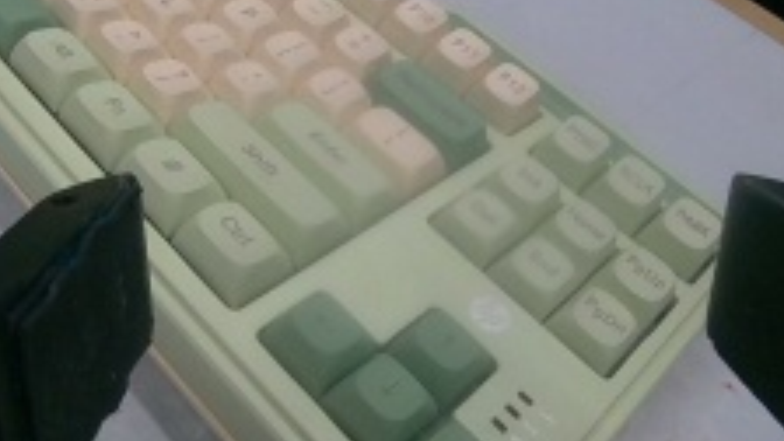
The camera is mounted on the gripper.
Operator: How wide does one of the arrow keys measure?
Robot: ~1.7 cm
Operator: How far away from the viewer does the arrow keys sit?
Robot: ~15.1 cm
